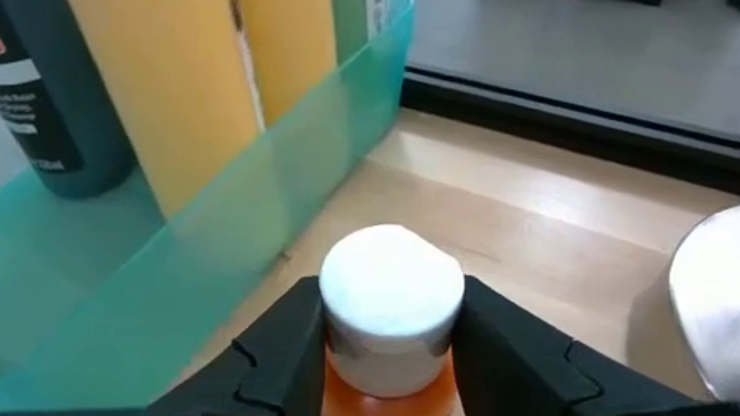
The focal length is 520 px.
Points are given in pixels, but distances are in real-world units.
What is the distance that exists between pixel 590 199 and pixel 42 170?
26.9cm

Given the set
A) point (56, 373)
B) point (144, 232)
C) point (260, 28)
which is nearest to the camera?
point (56, 373)

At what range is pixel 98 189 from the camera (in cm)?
26.4

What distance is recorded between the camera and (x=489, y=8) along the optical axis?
2349mm

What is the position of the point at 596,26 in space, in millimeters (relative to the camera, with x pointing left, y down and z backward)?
(-928, -746, -2174)

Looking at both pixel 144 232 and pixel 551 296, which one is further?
pixel 144 232

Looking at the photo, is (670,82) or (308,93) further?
(670,82)

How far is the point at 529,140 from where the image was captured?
29.1 cm

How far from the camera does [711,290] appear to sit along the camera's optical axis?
0.580 feet

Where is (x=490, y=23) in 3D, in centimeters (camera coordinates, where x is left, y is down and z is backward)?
(-51.3, -78.9, -224.7)

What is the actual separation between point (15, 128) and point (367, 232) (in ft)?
0.688

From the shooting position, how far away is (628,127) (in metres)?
0.267

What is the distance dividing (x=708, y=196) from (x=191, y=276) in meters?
0.239

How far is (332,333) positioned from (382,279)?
0.046 feet

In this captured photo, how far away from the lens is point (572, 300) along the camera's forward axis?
8.49 inches

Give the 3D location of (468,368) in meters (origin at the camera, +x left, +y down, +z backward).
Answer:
(-0.018, 0.029, -0.094)

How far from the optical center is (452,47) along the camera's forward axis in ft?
6.944

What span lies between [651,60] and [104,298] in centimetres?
221.9

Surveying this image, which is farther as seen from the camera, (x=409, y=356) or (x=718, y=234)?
(x=718, y=234)

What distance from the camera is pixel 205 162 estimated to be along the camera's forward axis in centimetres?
18.1

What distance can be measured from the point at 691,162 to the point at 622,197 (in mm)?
39

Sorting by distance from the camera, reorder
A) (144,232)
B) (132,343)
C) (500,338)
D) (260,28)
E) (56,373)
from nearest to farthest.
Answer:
1. (500,338)
2. (56,373)
3. (132,343)
4. (260,28)
5. (144,232)

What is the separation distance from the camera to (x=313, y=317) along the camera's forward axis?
0.084 metres
